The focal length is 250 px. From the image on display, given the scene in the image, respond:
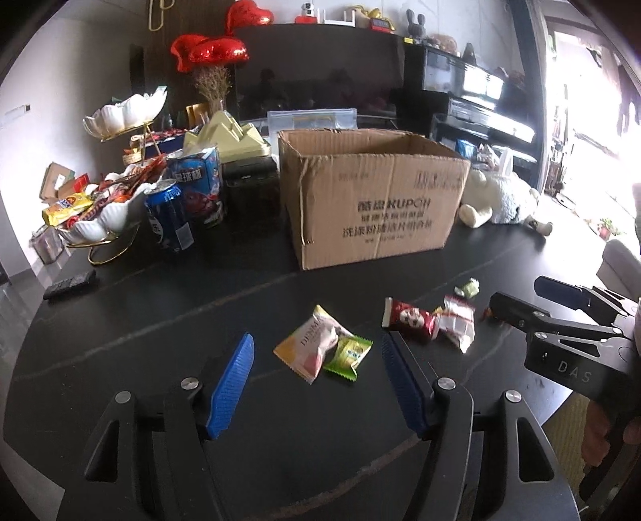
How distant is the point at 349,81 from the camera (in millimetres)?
1298

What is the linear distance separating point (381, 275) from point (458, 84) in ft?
6.493

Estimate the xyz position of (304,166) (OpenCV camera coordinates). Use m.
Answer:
(-0.013, -0.101, 0.221)

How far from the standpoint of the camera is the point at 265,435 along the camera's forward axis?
0.167 m

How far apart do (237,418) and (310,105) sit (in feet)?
5.697

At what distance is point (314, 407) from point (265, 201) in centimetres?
35.2

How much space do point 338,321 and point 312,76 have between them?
1.657m

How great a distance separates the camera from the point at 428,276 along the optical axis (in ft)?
1.020

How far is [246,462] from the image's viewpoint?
148 millimetres

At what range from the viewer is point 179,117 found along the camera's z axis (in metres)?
1.222

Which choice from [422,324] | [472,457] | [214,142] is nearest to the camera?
[472,457]

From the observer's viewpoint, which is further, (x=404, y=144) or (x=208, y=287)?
(x=404, y=144)

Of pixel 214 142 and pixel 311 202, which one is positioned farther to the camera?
pixel 214 142

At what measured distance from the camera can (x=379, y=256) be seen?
333 mm

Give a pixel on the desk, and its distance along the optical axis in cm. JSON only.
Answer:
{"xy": [140, 320], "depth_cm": 24.8}

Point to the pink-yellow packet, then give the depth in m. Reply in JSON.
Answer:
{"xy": [310, 346], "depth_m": 0.217}

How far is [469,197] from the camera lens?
45.6 centimetres

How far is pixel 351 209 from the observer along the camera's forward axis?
0.268 m

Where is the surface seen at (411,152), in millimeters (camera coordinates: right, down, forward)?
(165, -210, 372)
